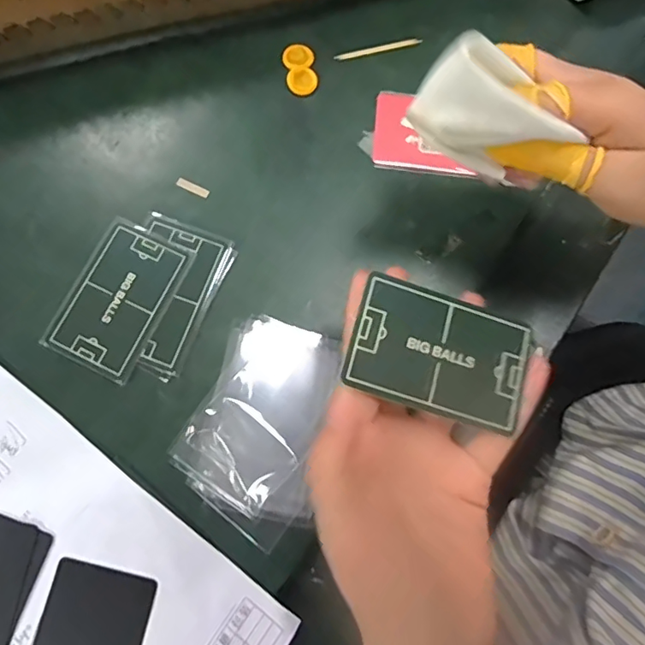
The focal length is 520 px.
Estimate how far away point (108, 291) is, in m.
0.311
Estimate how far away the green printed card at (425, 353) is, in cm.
23.9
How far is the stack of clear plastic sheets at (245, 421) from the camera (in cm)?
28.8
